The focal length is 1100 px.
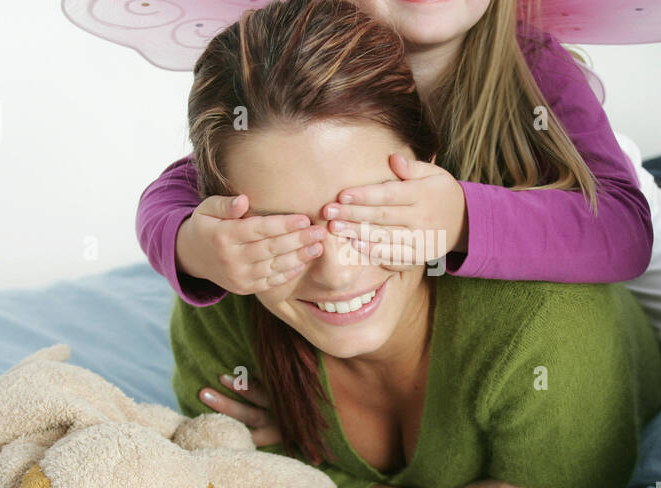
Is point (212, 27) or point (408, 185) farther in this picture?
point (212, 27)

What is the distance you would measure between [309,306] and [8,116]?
152 centimetres

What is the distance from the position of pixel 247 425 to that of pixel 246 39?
18.4 inches

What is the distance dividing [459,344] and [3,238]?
1.59 metres

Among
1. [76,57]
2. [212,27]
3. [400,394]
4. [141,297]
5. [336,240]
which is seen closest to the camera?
[336,240]

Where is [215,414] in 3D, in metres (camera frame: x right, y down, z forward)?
(-0.13, 0.19, 1.24)

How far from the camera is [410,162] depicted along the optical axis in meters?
1.12

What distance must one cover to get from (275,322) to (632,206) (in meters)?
0.43

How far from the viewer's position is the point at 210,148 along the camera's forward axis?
1140 mm

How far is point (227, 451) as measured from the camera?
115cm

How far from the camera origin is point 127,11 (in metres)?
1.45

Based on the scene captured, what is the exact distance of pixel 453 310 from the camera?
1197 millimetres

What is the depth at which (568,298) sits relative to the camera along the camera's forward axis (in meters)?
1.15

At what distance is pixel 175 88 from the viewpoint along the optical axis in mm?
2599

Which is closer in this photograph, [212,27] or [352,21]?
[352,21]

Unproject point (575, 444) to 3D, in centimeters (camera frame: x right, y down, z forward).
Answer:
(26, 21, 114)

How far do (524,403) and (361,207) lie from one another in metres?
0.28

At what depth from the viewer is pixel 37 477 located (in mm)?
957

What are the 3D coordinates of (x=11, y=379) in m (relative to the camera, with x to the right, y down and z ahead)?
(-0.33, 0.14, 1.13)

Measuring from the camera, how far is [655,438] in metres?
1.31

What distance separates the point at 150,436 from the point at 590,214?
1.69 feet

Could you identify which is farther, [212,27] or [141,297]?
[141,297]

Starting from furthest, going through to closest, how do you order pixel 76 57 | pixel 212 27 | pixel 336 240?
pixel 76 57
pixel 212 27
pixel 336 240
